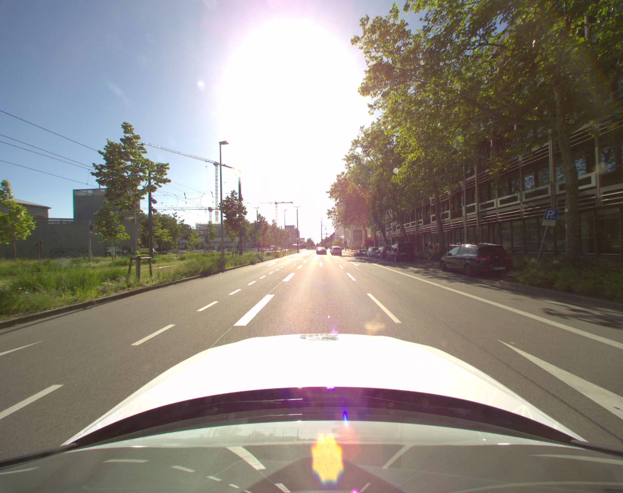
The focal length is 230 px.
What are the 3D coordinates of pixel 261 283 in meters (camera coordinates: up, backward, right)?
(-1.53, -9.34, -2.18)

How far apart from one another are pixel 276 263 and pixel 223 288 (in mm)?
12769

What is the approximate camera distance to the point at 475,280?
33.5 ft

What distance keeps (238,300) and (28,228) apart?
34964mm

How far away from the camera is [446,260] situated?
44.2ft

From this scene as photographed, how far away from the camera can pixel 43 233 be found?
32502 millimetres

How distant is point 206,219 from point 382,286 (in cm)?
3789

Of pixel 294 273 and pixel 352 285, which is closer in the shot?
pixel 352 285

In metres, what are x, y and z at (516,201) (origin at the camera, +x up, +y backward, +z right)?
(3.48, -19.08, 16.44)

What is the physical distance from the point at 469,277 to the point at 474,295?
15.3 ft

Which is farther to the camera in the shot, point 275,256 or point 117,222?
point 275,256

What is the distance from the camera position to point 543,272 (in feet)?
27.8

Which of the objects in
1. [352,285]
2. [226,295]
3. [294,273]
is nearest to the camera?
[226,295]

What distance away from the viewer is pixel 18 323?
4546 millimetres

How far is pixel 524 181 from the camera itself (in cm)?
1854

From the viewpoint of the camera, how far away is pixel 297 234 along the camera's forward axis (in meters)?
75.3

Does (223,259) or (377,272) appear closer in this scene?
(377,272)

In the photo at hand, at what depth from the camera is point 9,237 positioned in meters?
24.6

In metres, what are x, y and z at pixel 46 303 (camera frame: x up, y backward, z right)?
(-1.31, -5.35, -6.19)

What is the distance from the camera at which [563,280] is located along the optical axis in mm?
7410

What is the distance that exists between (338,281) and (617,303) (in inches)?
308

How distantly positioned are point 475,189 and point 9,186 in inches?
1969

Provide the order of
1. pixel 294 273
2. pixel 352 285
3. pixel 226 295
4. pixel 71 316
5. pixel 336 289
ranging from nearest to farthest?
pixel 71 316
pixel 226 295
pixel 336 289
pixel 352 285
pixel 294 273
